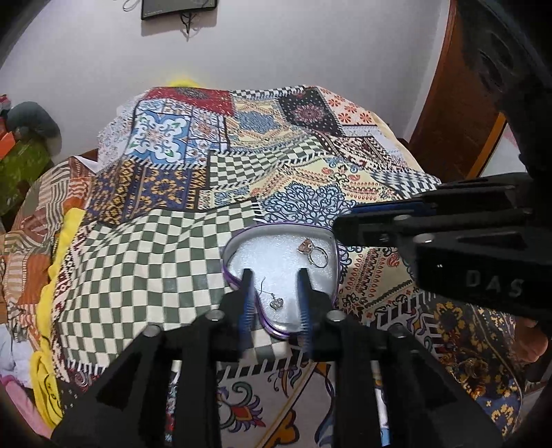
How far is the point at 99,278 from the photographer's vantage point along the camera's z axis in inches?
6.00

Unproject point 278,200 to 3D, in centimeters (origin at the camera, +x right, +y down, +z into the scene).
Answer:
(0.2, -2.5, 24.2)

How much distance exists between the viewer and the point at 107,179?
289 mm

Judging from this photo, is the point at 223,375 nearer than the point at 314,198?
Yes

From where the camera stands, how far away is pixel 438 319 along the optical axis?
0.131 metres

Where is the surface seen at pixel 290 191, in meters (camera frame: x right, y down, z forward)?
(0.017, -0.037, 0.257)

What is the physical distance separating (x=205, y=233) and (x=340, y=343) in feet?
0.598

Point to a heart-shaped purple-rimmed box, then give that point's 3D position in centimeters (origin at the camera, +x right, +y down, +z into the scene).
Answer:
[237, 238], at (-3.3, 1.4, 17.8)

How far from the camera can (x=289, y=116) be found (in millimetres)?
556

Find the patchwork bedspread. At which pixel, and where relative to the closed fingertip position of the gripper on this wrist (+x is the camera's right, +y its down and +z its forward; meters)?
(262, 162), offset (-0.024, -0.137, 0.222)

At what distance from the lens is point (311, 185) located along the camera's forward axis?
27.2cm

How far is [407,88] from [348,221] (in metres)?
2.073

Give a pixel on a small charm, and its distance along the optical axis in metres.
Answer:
[276, 302], 0.155 metres

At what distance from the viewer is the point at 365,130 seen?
0.528 m

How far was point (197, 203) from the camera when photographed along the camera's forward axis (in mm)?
271

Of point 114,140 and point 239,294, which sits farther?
point 114,140

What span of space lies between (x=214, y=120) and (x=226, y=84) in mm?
867

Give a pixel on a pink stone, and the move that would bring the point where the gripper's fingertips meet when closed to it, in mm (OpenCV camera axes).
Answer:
(315, 254), offset (33, -7, 46)

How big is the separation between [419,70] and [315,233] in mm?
2131

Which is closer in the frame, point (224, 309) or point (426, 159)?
point (224, 309)

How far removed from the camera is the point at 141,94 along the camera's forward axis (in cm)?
39.7
